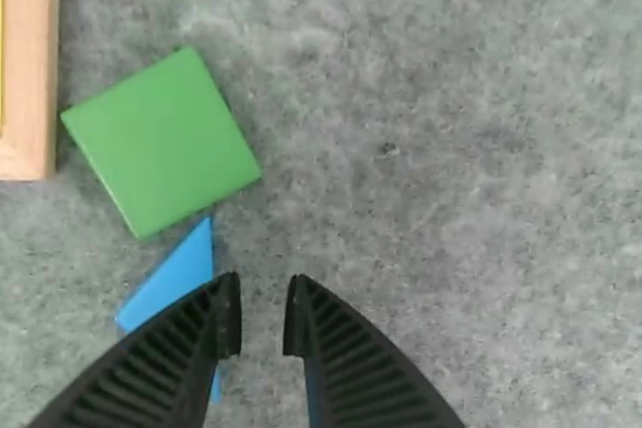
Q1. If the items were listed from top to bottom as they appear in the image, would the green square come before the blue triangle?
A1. yes

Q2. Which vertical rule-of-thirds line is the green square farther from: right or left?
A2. right

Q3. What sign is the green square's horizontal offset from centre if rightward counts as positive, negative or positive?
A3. negative

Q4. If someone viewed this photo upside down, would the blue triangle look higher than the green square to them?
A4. yes

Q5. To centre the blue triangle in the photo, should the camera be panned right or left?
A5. left

